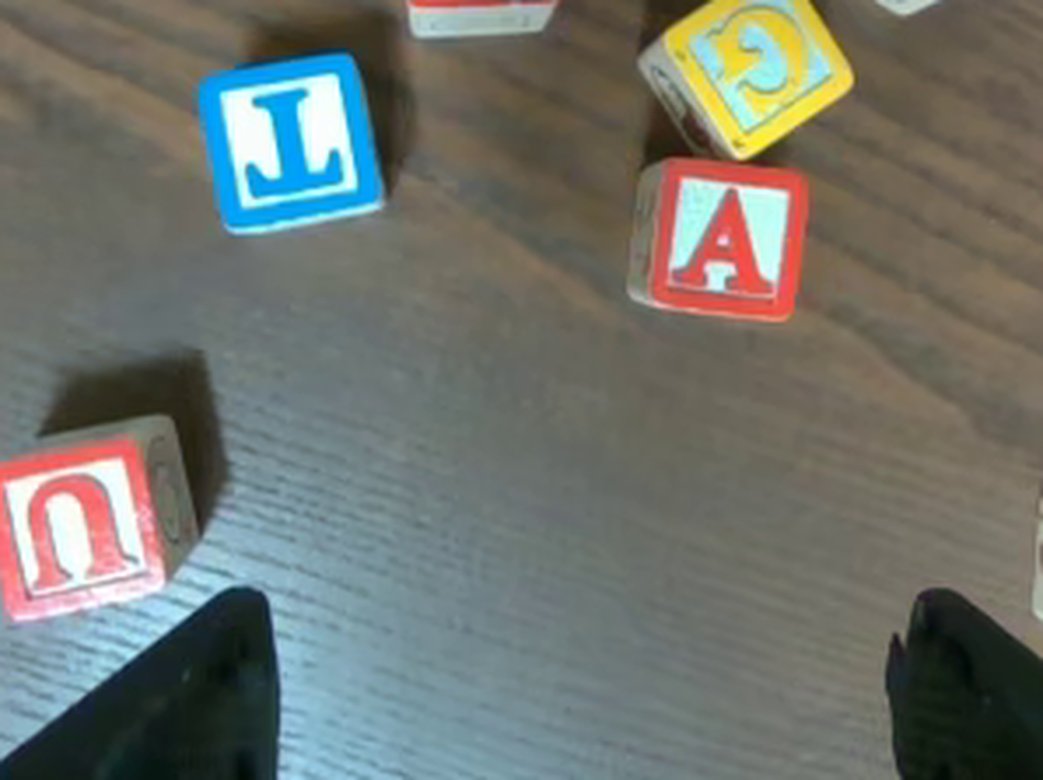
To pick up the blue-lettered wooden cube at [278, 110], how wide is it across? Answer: I'd estimate 3.0 centimeters.
